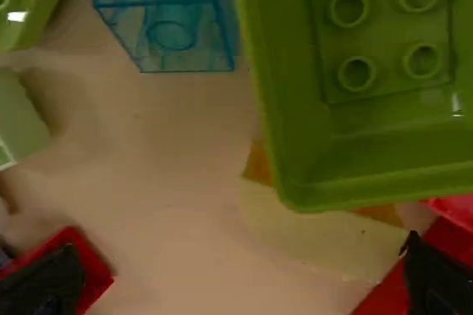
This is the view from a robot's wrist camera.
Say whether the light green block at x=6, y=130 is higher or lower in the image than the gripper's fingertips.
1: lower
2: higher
2
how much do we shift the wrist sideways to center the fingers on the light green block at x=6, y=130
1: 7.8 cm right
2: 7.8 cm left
2
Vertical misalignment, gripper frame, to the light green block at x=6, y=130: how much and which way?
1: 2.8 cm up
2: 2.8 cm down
1
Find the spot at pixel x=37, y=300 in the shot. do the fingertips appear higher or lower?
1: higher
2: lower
1
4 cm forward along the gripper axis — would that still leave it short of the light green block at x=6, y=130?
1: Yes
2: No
2
